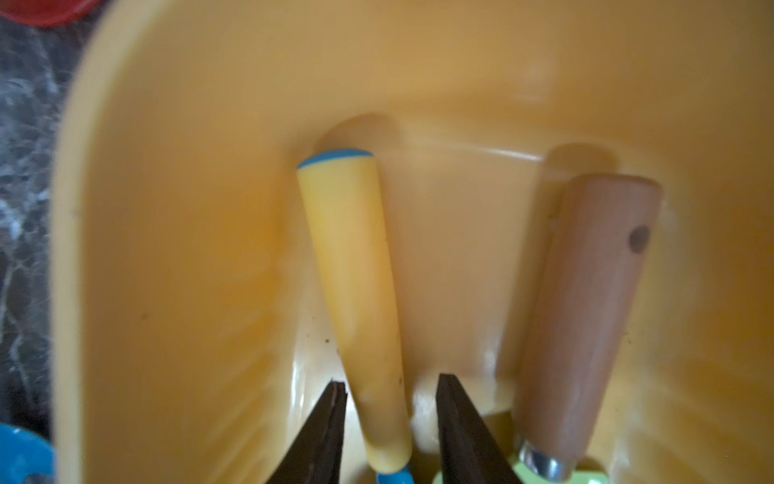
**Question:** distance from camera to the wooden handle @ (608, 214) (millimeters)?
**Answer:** Estimated at 78 millimeters.

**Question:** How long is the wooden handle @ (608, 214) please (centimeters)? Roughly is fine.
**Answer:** 9 centimeters end to end.

